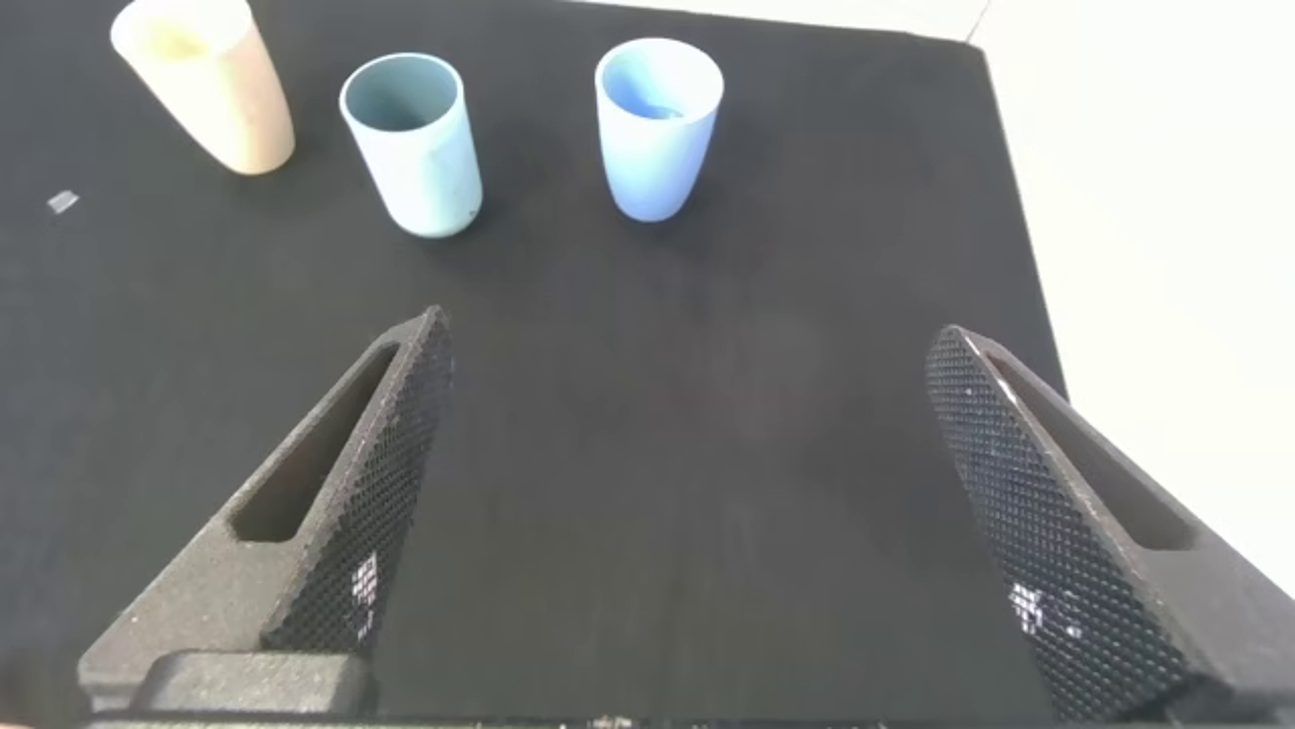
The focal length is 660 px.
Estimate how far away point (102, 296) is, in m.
0.430
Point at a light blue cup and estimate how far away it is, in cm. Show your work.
Pixel: (658, 79)
Endpoints: (659, 39), (659, 219)
Size in pixels = 219 - 39 = 180 px
True size ≈ 11.5 cm
Depth = focal length * true size / size in pixels = 660 * 11.5 / 180 = 42.2 cm
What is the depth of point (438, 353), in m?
0.121
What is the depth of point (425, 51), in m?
0.556
